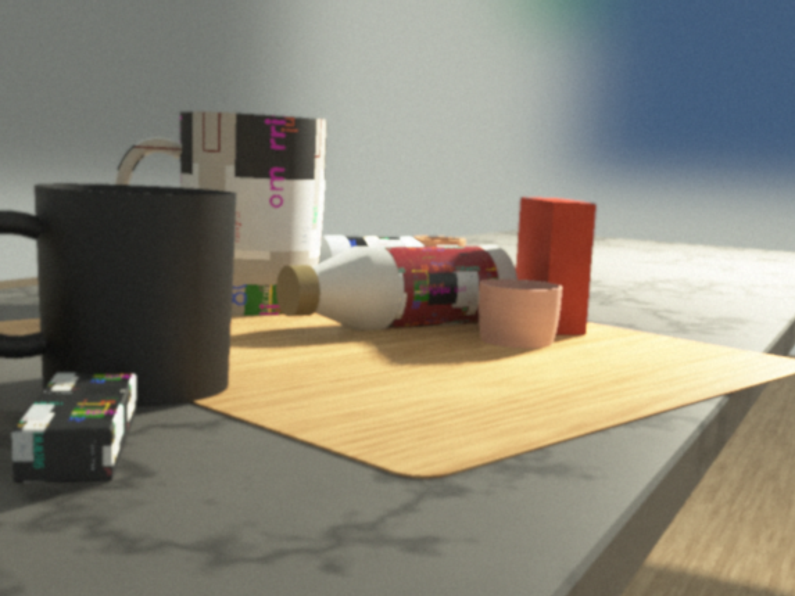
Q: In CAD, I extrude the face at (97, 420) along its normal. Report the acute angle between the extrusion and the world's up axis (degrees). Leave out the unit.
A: 0
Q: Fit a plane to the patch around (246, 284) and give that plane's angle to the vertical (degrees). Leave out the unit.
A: 4
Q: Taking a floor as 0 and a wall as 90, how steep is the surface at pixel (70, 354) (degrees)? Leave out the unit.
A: 89
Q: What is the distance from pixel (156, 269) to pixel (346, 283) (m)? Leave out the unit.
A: 0.192
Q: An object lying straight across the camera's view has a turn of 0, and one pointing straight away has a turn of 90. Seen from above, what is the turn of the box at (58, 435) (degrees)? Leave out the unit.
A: 81
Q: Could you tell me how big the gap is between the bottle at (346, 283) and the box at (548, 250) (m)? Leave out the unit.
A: 0.009
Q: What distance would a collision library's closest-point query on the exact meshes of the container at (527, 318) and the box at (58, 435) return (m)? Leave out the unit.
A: 0.241
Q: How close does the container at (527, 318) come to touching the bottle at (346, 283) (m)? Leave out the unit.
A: 0.015
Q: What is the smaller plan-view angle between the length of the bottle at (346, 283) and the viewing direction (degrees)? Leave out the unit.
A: 57
